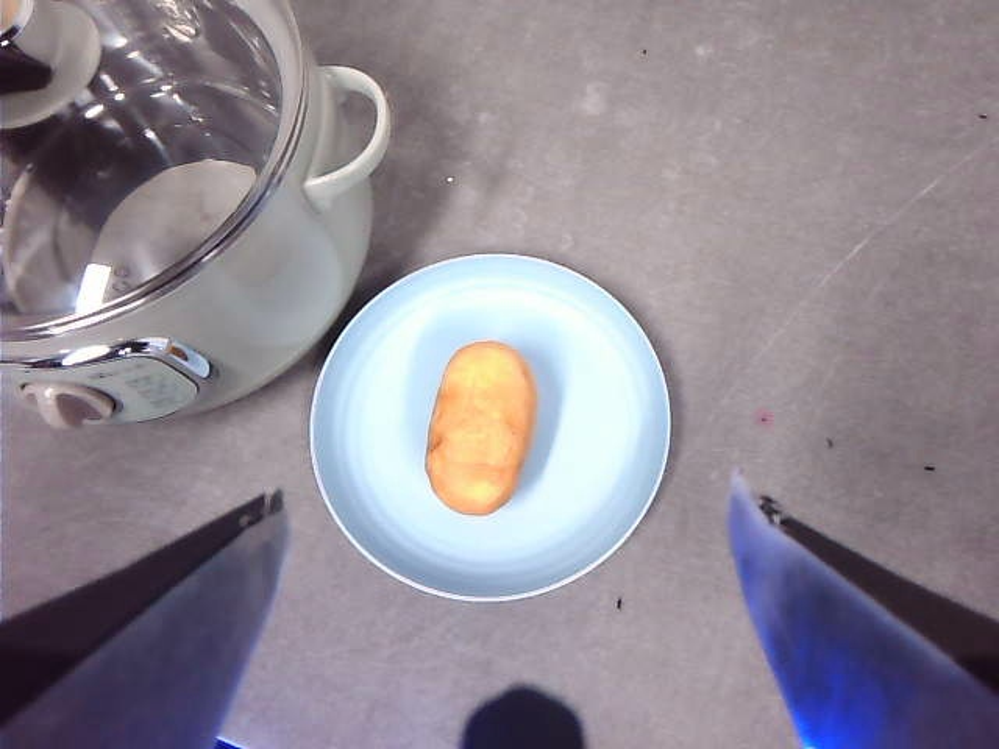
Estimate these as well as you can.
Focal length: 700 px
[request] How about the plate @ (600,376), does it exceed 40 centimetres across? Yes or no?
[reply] no
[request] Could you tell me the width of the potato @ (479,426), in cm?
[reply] 5 centimetres wide.
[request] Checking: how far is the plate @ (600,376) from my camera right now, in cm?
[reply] I'd say 42 centimetres.
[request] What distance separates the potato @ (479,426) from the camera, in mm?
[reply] I'd estimate 355 millimetres.
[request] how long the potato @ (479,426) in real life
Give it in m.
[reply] Estimated 0.09 metres.
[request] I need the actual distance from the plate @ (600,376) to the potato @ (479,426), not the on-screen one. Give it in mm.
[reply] About 95 millimetres, straight-line.
